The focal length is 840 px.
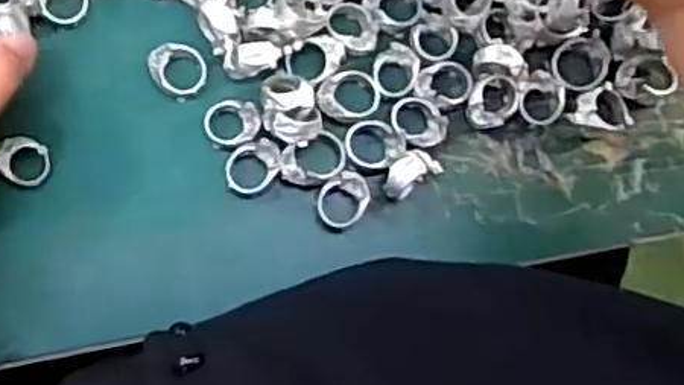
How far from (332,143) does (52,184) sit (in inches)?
5.50

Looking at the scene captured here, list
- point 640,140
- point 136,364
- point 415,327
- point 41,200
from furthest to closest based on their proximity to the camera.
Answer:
point 640,140, point 41,200, point 136,364, point 415,327

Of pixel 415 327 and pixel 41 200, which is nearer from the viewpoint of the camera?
pixel 415 327

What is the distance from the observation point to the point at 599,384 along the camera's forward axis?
232 mm

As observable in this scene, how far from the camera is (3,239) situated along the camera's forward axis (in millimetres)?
395

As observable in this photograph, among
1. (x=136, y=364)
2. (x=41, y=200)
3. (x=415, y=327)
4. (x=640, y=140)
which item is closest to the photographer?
(x=415, y=327)

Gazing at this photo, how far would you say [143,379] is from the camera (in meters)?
0.281

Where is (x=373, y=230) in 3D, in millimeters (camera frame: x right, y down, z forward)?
(14, 18, 419)

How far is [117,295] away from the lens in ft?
1.328

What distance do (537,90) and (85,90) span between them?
22.6cm

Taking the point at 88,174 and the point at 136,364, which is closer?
the point at 136,364

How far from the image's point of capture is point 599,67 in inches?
17.30

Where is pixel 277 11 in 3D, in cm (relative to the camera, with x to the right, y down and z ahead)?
(-3.2, -8.8, 40.7)

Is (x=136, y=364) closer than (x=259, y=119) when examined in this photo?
Yes

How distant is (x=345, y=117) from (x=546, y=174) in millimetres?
103

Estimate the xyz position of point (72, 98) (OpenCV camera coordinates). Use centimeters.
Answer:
(-13.6, -4.7, 41.2)

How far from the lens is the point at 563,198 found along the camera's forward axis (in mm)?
434

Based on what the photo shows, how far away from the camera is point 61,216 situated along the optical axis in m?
0.401

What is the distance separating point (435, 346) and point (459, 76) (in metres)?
0.211

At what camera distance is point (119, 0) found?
0.425 metres

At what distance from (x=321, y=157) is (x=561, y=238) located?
0.402ft

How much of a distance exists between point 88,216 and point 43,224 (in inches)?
0.88

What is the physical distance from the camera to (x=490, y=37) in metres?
0.441
